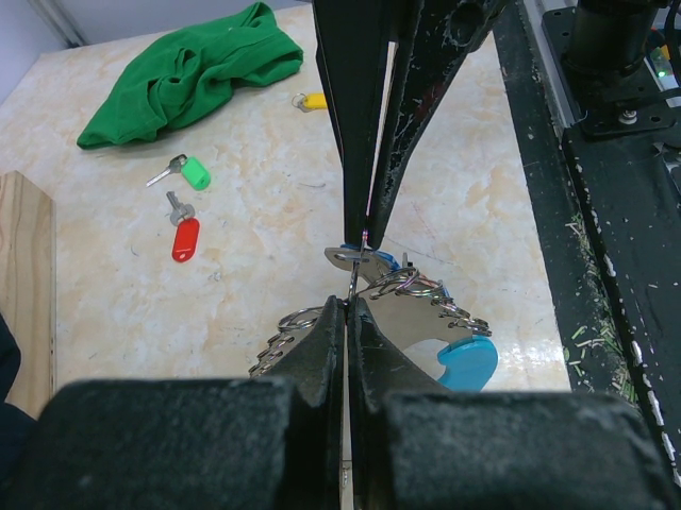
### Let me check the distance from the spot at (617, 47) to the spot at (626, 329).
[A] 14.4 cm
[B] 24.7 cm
B

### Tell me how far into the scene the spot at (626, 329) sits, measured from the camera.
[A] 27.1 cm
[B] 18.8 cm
A

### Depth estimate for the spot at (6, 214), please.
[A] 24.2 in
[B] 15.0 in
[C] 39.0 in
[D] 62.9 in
B

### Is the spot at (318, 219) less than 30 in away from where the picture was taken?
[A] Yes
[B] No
A

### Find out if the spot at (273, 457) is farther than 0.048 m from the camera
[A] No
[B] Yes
A

